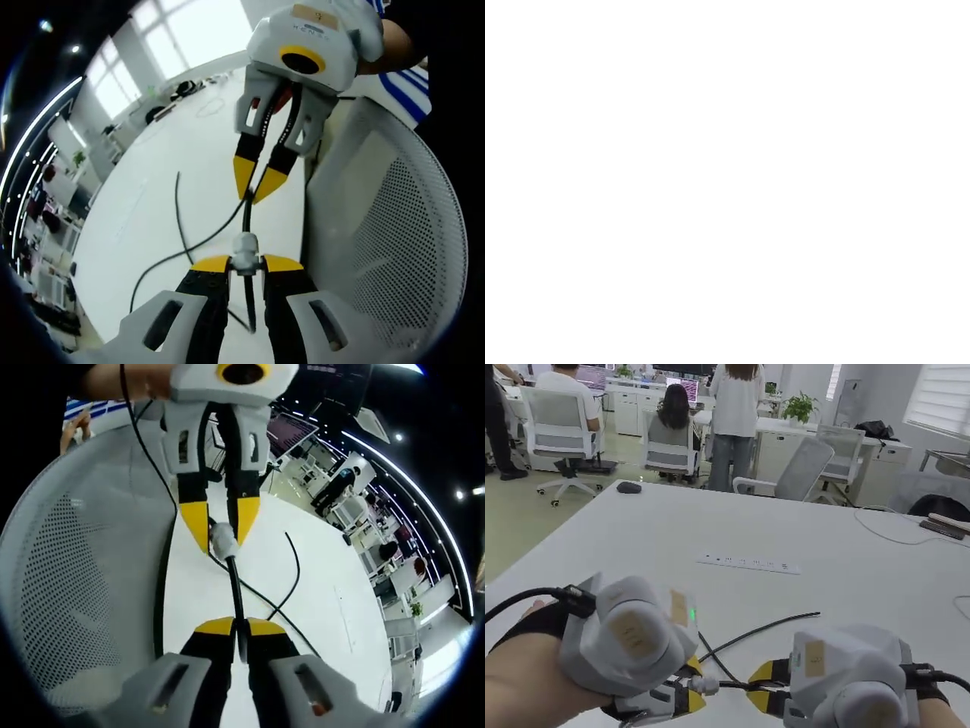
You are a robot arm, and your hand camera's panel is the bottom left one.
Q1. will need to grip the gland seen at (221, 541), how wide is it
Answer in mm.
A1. Something like 18 millimeters.

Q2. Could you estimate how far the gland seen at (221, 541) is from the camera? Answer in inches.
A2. It's roughly 4.7 inches from the lens.

